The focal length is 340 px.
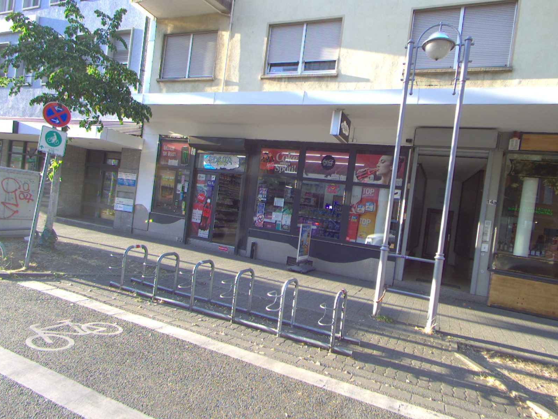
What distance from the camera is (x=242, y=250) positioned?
999cm

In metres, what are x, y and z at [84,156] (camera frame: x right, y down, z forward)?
(-7.81, -2.05, 14.39)

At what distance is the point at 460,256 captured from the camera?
447 inches

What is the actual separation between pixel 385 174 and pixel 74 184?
12188mm

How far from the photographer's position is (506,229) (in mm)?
10805

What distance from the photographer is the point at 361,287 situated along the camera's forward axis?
7.61 metres

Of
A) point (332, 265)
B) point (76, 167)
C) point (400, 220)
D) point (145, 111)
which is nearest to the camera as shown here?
point (145, 111)

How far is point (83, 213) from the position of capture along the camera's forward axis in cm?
1458

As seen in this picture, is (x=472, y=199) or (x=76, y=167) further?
(x=76, y=167)

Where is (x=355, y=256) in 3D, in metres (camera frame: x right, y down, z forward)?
(1.93, 1.13, 8.51)

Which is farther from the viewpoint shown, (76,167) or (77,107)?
(76,167)

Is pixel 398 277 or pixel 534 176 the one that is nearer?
pixel 534 176

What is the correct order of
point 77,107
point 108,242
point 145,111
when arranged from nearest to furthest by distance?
point 77,107 < point 145,111 < point 108,242

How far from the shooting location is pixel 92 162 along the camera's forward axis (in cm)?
1470

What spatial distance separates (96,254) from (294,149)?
5.36 meters

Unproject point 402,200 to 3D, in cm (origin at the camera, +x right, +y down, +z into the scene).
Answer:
(294, -20, 802)

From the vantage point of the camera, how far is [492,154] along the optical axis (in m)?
7.30

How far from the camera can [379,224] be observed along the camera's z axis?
837 cm

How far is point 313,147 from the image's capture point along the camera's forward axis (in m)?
9.17

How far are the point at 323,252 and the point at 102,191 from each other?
32.2 feet

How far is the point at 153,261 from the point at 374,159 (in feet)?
18.6

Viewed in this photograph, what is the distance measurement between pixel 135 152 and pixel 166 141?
1.37m

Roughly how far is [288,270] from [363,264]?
73.4 inches
